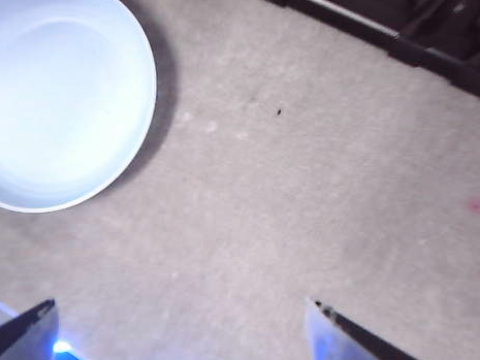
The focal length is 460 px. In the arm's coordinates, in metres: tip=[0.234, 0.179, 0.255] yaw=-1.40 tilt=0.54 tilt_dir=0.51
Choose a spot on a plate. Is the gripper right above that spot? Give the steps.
Plate: at (45, 89)
Going straight down, the gripper lands at: (247, 297)
Offset right in the picture: about -0.175 m
Offset up in the picture: about 0.179 m
Picture right, in the arm's axes = (cos(yaw), sin(yaw)) = (cos(-1.40), sin(-1.40)) = (0.170, -0.985)
Picture up, in the arm's axes = (-sin(yaw), cos(yaw)) = (0.985, 0.170)
Move = offset right * picture right + offset up * picture up = -0.175 * (0.170, -0.985) + 0.179 * (0.985, 0.170) = (0.147, 0.203) m
Goal = tip + move = (0.234, 0.179) + (0.147, 0.203) = (0.381, 0.382) m
Distance to move = sqrt(0.147^2 + 0.203^2) = 0.251 m
Lined up (within 0.02 m)? 0.251 >= 0.02, so no
